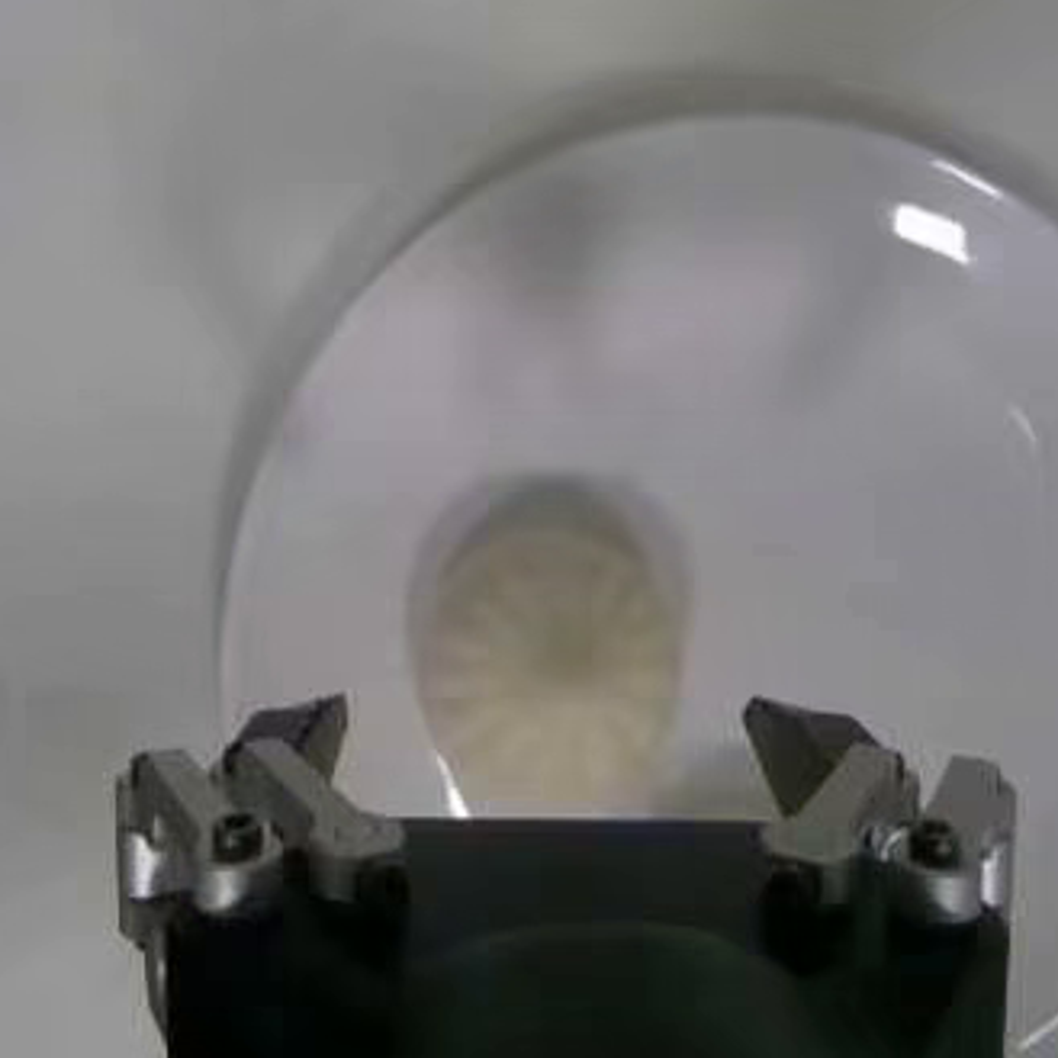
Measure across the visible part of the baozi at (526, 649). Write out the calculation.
Real size ~ 8.4 cm
Edge pixels: (413, 649), (680, 649)
Size in pixels = 680 - 413 = 267 px
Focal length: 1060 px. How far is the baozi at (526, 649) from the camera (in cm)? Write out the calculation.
Depth = focal length * real size / size in pixels = 1060 * 8.4 / 267 = 33.3 cm
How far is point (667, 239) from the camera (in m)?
0.320
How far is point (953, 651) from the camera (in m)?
0.342
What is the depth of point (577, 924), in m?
0.140
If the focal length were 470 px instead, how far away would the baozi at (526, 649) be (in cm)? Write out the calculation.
Depth = focal length * real size / size in pixels = 470 * 8.4 / 267 = 14.8 cm
